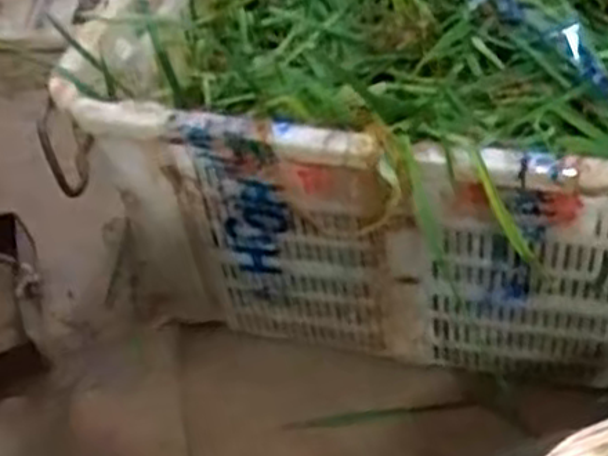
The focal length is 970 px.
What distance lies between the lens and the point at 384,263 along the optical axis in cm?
97.7

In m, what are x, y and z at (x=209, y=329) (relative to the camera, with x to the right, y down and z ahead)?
(-0.117, 0.126, 1.207)

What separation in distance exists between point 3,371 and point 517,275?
2.067 feet

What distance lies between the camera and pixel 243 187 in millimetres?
960

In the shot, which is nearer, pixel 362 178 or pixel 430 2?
pixel 362 178

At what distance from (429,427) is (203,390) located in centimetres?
26.6

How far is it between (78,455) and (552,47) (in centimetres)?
68.3

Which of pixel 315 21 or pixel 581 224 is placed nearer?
pixel 581 224

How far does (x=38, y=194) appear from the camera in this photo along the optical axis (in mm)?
1473

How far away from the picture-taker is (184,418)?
1.12 m

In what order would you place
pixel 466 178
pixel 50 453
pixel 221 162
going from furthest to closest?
pixel 50 453, pixel 221 162, pixel 466 178

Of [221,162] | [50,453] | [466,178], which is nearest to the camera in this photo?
[466,178]

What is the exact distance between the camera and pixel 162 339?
120.8 centimetres

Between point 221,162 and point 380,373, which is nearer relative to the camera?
point 221,162

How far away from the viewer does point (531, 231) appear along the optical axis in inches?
34.74

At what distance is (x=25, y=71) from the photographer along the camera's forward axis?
1.75 metres

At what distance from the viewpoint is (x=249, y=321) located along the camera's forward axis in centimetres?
115.4

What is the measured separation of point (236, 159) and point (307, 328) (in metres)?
0.29

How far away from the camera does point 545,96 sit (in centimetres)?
97.9

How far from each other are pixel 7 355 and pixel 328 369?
15.34 inches

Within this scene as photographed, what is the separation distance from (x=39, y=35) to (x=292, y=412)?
3.168ft

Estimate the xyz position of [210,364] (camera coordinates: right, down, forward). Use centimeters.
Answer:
(-11.1, 16.3, 116.5)

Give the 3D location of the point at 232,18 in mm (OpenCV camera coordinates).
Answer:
(-94, -279, 1310)
